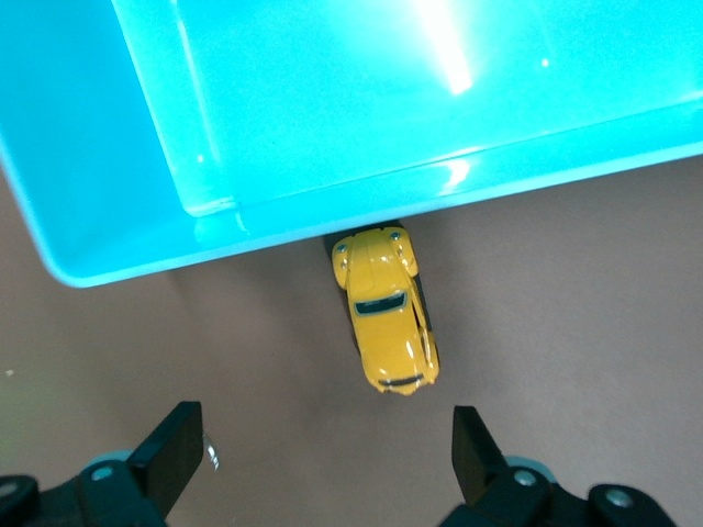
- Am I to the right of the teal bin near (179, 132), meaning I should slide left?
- yes
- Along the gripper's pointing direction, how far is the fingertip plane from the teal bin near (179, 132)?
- 98 mm
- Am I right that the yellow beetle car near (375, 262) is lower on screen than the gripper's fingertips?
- no
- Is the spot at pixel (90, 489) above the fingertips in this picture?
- no
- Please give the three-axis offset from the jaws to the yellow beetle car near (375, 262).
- right: 21 mm; up: 59 mm; forward: 76 mm
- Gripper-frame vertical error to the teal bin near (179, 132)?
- up: 134 mm
